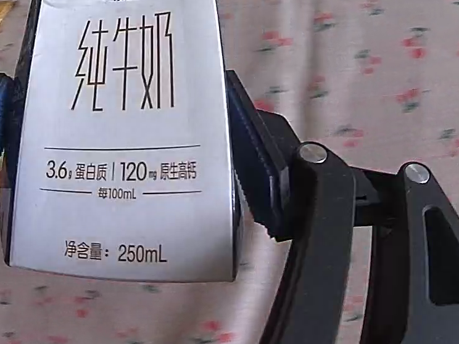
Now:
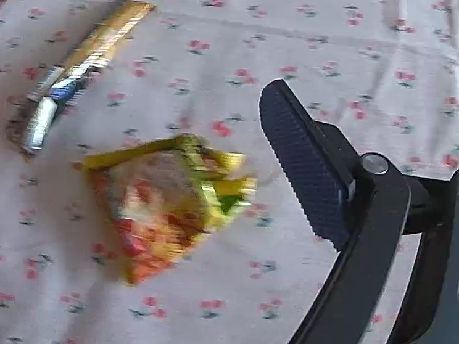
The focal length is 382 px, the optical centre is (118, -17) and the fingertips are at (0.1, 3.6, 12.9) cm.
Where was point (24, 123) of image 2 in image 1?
out of view
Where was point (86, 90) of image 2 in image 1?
out of view
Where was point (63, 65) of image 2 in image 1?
out of view
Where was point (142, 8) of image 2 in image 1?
[5, 5]
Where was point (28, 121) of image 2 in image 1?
out of view
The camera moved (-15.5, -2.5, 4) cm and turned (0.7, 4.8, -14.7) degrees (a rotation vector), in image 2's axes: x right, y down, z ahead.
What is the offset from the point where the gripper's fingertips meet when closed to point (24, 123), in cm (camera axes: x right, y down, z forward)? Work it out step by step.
Match in image 1: out of view, so can't triangulate
Estimated depth ≈ 23.1 cm
Right of the camera ≈ -6.1 cm
Down from the camera ≈ 9.1 cm
Offset = (right, down, depth) − fingertips = (-6.1, 9.1, 23.1) − (0.1, 3.6, 12.9) = (-6.2, 5.5, 10.2) cm
Between the fingers? no
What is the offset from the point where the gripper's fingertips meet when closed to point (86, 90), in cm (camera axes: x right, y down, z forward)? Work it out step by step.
Match in image 1: out of view, so can't triangulate
Estimated depth ≈ 26.0 cm
Right of the camera ≈ -2.3 cm
Down from the camera ≈ 7.5 cm
Offset = (right, down, depth) − fingertips = (-2.3, 7.5, 26.0) − (0.1, 3.6, 12.9) = (-2.4, 3.9, 13.1) cm
Between the fingers? no
